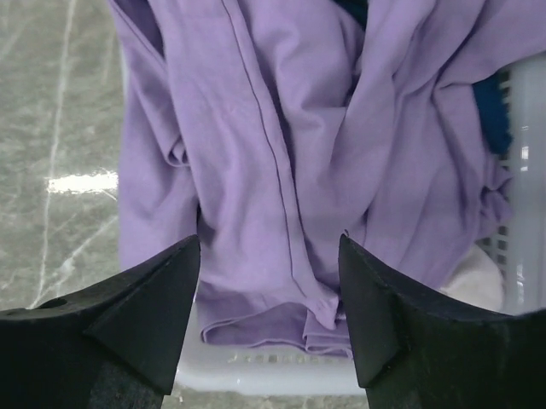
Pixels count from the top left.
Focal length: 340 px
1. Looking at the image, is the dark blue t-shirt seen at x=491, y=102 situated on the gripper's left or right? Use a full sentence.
With the gripper as reference, the dark blue t-shirt seen at x=491, y=102 sits to the right.
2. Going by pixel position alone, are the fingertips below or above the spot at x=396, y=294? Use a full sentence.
In the picture, the fingertips are above the spot at x=396, y=294.
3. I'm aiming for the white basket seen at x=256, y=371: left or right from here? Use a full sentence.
The side of the gripper that the white basket seen at x=256, y=371 is on is the left.
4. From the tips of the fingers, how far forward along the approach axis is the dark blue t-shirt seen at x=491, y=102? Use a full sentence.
Looking down the gripper's axis, the fingertips are behind the dark blue t-shirt seen at x=491, y=102 by 4.2 inches.
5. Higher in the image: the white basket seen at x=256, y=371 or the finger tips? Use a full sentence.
The finger tips are higher in the image.
